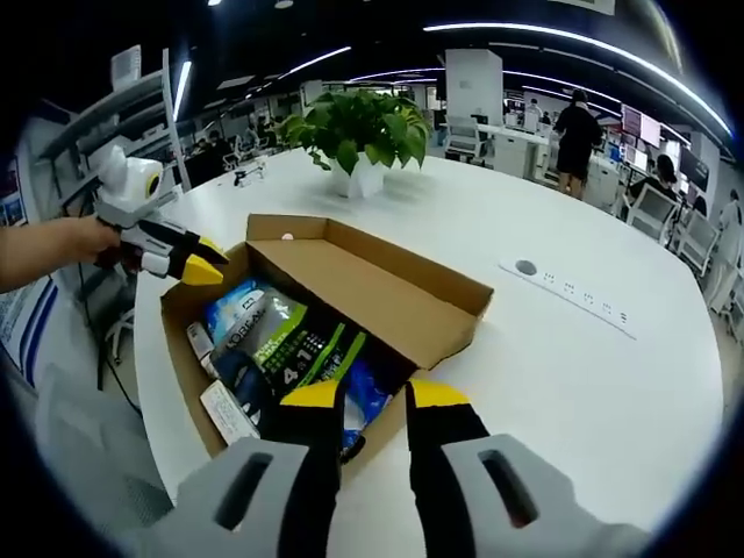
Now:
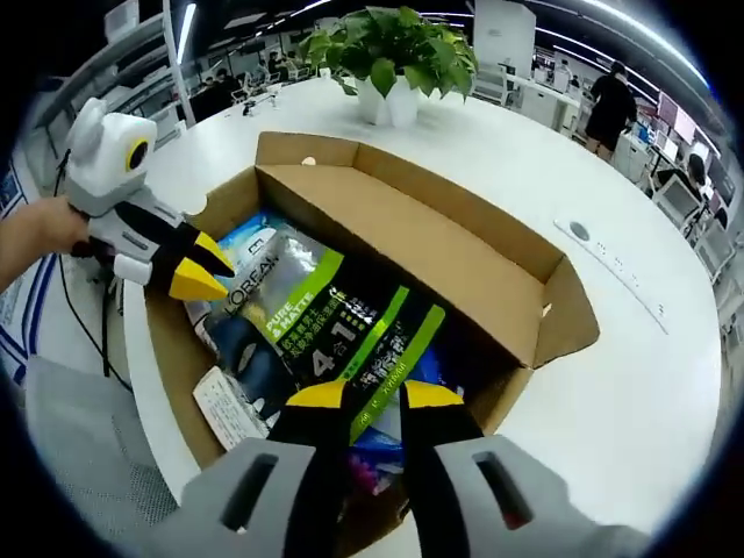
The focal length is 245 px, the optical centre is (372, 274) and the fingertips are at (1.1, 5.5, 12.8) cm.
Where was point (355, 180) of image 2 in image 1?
[322, 251]
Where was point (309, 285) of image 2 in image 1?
[285, 327]
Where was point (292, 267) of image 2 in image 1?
[274, 317]
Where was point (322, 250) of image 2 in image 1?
[294, 304]
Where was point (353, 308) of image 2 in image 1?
[311, 339]
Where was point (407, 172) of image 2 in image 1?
[364, 242]
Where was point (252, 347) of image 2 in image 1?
[245, 368]
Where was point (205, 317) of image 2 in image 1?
[209, 353]
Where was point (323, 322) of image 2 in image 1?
[292, 350]
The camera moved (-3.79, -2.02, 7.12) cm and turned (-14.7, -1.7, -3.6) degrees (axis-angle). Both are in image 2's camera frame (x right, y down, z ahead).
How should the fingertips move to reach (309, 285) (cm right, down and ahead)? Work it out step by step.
Match in image 1: (285, 327)
Lens distortion: too large to triangulate
Depth ≈ 16.3 cm
Right of the camera = (x - centre x) * depth / focal length = (309 - 372) * 16.3 / 245 = -4.2 cm
Down from the camera = (y - centre y) * depth / focal length = (285 - 274) * 16.3 / 245 = 0.7 cm
Offset = (right, down, depth) - fingertips = (-4.2, 0.7, 16.3) - (1.1, 5.5, 12.8) = (-5.3, -4.8, 3.5) cm
Between the fingers? no
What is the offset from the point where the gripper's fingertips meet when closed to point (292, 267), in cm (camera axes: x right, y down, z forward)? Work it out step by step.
Match in image 1: (274, 317)
Lens distortion: too large to triangulate
Depth ≈ 17.7 cm
Right of the camera ≈ -6.0 cm
Down from the camera ≈ -0.5 cm
Offset = (right, down, depth) - fingertips = (-6.0, -0.5, 17.7) - (1.1, 5.5, 12.8) = (-7.1, -6.0, 4.9) cm
Between the fingers? no
